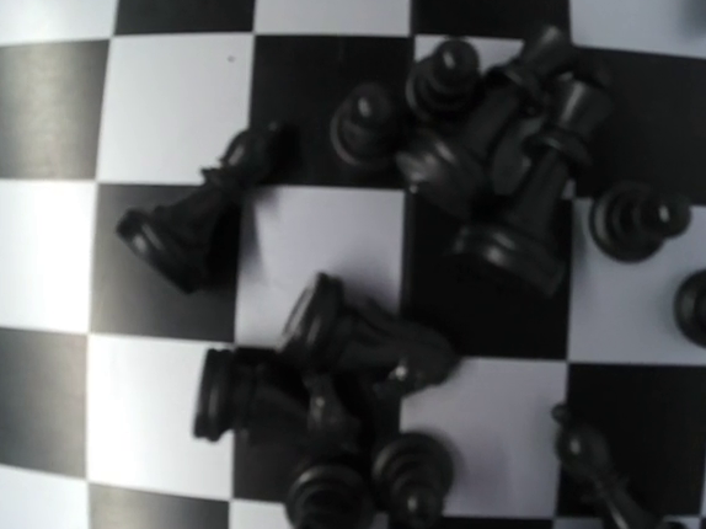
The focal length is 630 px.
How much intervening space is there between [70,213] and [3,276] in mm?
21

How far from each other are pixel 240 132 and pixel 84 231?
0.132 ft

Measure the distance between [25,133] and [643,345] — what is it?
0.447 feet

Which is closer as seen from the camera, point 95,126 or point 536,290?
point 536,290

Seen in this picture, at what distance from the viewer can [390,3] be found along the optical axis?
12.2 centimetres

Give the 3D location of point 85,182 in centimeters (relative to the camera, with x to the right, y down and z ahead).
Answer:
(-5.6, -1.7, 12.4)

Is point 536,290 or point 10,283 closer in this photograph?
point 536,290

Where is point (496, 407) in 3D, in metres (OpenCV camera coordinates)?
(0.028, 0.028, 0.119)

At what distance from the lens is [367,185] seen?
121mm

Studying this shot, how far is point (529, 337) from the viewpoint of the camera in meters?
0.118

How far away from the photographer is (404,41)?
12.1 centimetres

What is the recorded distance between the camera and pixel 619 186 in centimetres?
11.3

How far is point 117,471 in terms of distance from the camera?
0.400ft

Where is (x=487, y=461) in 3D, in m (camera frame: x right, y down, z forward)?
(0.026, 0.038, 0.118)

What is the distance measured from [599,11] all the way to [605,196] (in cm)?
4.0

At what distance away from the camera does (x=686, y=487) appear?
11.6 centimetres

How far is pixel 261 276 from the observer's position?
12.1 cm

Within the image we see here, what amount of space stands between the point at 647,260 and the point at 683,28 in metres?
0.050

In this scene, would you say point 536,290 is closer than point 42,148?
Yes

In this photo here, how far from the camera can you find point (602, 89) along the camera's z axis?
11.0 cm

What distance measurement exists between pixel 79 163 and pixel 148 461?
0.210 ft
